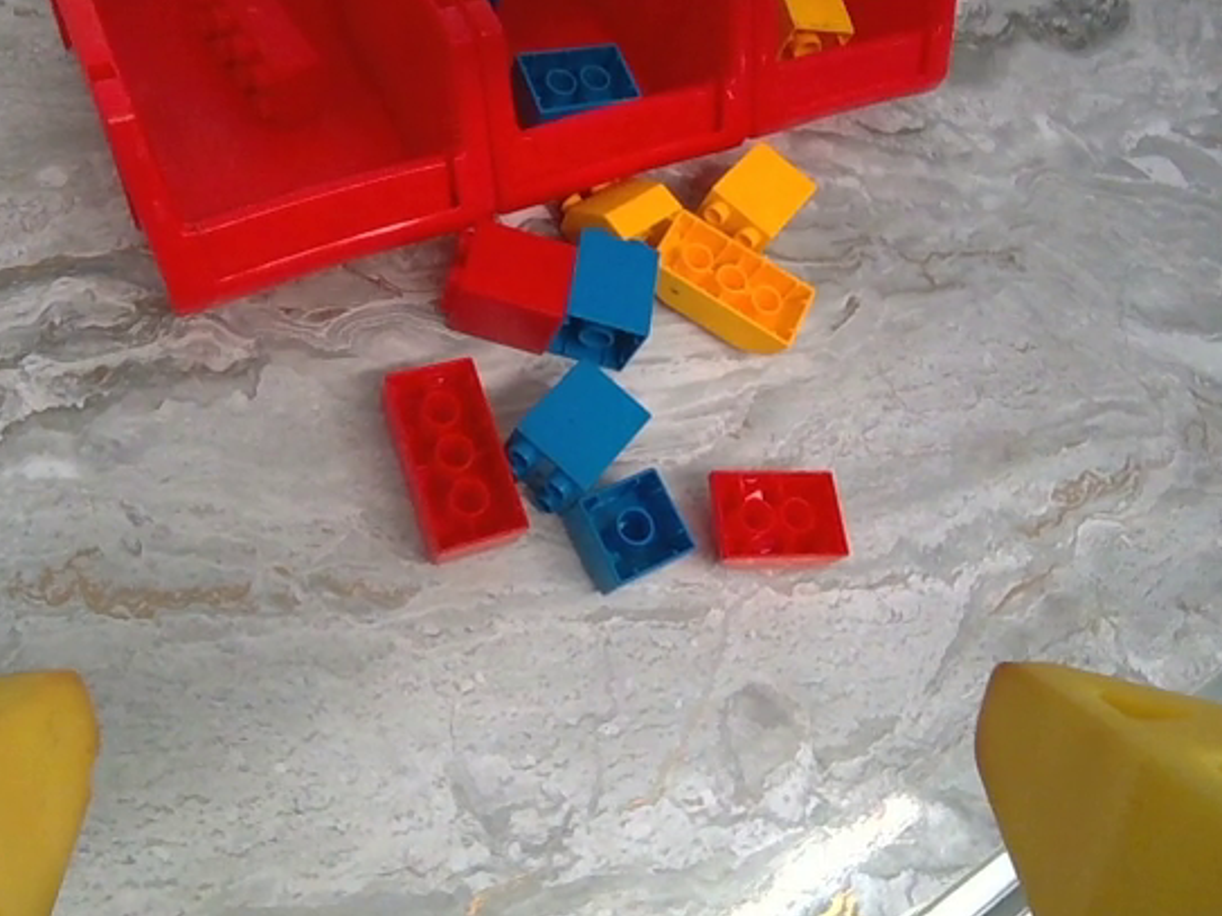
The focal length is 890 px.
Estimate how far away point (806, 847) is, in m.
0.289
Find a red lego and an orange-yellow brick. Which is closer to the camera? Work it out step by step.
Red lego: at (435, 406), depth ≈ 30.3 cm
Orange-yellow brick: at (716, 282), depth ≈ 34.9 cm
Depths: 30.3 < 34.9
Closer: red lego
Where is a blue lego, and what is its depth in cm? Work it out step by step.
Position in the image: (577, 430)
Edges: (525, 488), (616, 385)
Span in pixels = √((616 - 525)² + (488 - 385)²) = 137 px
Actual span ≈ 4.7 cm
Distance = focal length · actual span / span in pixels = 890 · 4.7 / 137 = 30.5 cm
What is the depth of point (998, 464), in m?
0.369
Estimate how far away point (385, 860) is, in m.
0.261
